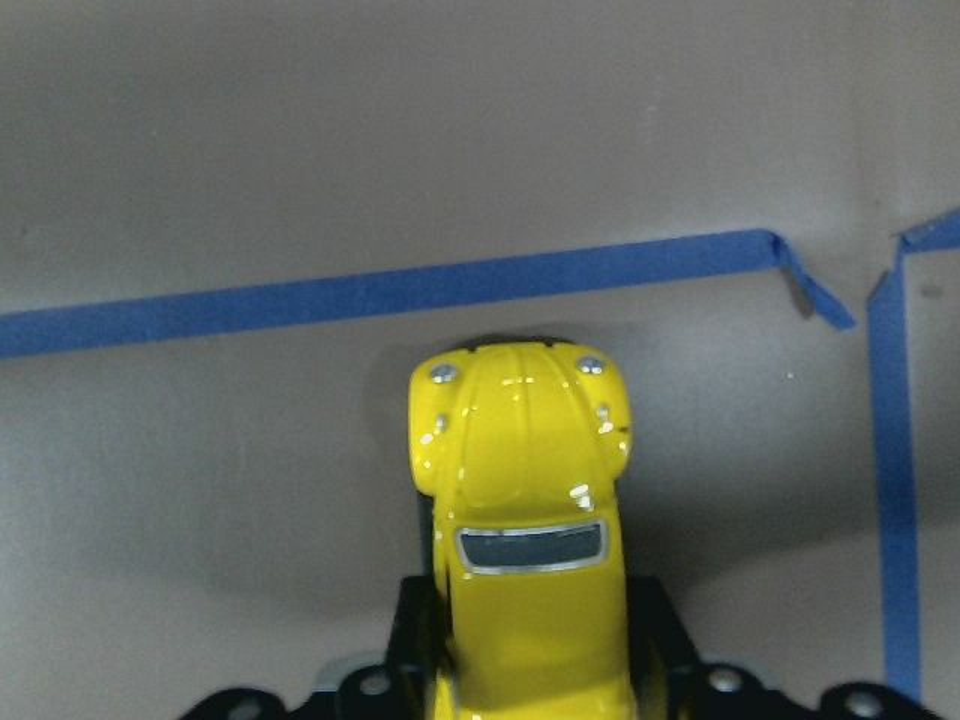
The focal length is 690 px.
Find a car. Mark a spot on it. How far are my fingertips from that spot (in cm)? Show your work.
Where the fingertips would meet: pixel (537, 612), depth: about 16.0 cm
Car: pixel (521, 497), depth: about 13.8 cm
Forward = object depth - fingertip depth = 13.8 - 16.0 = -2.2 cm
Right of the fingertips: about -0.5 cm
Down from the fingertips: about -3.1 cm
Distance = sqrt(forward^2 + right^2 + down^2) = sqrt((-2.2)^2 + (-0.5)^2 + (-3.1)^2) = 3.8 cm
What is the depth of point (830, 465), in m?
0.18
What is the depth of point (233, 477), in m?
0.17
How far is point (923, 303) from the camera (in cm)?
17.5
